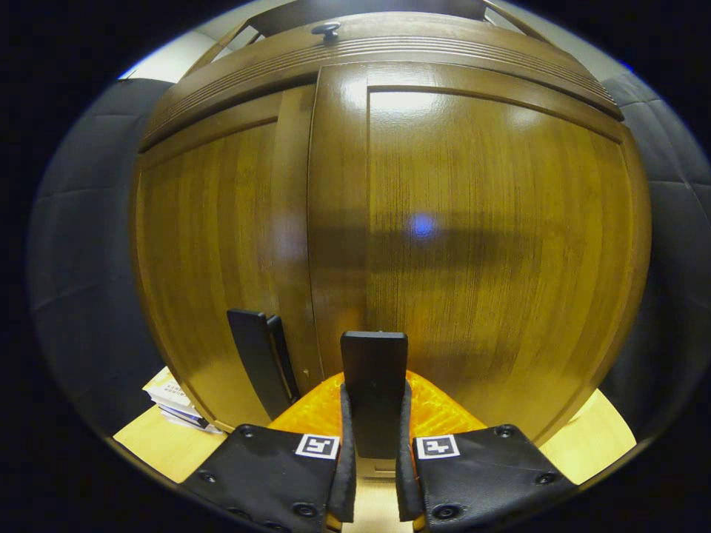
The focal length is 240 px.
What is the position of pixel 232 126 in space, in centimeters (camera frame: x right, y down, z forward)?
(-9.7, -12.1, 13.4)

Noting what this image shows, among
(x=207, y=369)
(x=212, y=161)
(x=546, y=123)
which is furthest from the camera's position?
(x=207, y=369)

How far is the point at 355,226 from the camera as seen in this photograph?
12.6cm

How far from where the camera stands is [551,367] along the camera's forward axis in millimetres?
118

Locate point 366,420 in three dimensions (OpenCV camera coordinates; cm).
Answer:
(0.3, 9.2, 10.1)

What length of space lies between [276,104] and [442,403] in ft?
0.745

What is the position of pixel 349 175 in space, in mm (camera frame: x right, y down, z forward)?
(-4, -56, 120)

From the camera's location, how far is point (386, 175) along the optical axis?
0.388ft

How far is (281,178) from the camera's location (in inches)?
5.05

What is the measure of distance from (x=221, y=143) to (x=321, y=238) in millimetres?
125

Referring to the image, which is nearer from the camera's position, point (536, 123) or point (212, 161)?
point (536, 123)

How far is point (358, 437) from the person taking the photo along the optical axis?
0.101 m

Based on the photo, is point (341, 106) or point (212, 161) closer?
point (341, 106)

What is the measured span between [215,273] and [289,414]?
0.130m

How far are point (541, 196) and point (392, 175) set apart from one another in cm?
8.8

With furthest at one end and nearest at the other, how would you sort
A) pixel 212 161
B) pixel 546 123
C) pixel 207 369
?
pixel 207 369, pixel 212 161, pixel 546 123

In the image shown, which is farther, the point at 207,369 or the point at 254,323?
the point at 207,369

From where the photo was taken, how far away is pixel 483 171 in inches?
4.18

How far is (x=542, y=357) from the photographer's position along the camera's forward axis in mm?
119

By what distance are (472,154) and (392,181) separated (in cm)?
4.9

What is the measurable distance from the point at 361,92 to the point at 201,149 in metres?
0.137

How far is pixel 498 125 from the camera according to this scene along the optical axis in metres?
0.096

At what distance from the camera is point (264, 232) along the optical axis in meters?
0.144
